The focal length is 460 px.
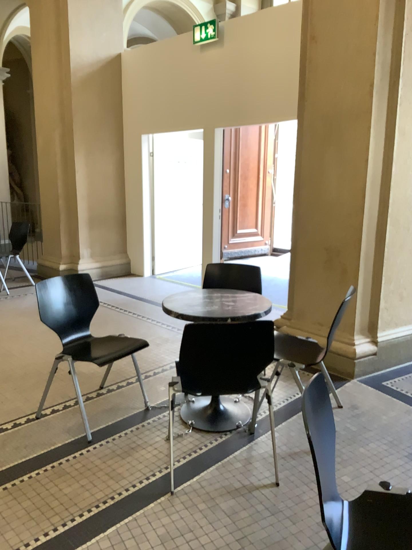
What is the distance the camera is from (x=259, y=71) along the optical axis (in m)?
4.83

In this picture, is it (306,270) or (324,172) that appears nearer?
(324,172)

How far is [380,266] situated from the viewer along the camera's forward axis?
3396mm

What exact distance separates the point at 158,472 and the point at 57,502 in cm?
48

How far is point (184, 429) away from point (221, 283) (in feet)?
3.39

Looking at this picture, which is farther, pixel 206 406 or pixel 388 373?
pixel 388 373

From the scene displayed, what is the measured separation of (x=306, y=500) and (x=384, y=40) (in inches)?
112

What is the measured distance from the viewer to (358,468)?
7.54 ft

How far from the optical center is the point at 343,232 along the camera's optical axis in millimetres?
3363

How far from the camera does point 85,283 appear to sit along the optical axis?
3.00 m

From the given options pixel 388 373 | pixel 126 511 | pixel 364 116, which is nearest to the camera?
pixel 126 511

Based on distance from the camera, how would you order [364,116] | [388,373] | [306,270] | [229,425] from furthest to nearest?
[306,270] > [388,373] > [364,116] > [229,425]

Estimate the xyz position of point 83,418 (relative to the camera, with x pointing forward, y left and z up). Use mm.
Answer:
(2559, 686, -809)

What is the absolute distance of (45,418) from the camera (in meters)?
2.71

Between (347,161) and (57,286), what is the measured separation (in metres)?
2.14

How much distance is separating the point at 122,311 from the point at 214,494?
9.42 feet

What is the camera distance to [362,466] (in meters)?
2.32

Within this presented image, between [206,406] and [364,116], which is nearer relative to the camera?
[206,406]

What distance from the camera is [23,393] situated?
3123 mm

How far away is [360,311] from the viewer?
3.46 meters

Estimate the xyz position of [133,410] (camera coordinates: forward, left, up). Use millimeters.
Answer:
(2869, 461, -854)

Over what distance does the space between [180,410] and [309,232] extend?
1.70 metres

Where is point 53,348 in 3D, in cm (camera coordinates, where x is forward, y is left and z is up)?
(390, 130, -63)
